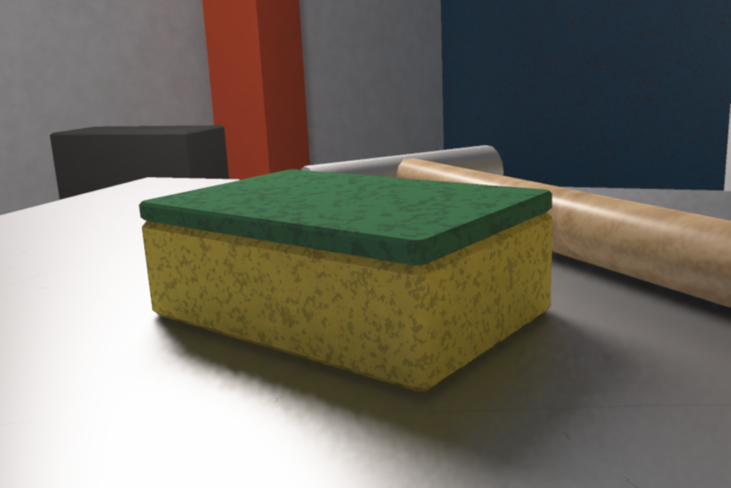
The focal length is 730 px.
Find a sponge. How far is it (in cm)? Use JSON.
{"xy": [354, 268], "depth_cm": 17.6}
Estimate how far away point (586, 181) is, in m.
3.583
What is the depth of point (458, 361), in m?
0.182
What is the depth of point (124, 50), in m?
2.753
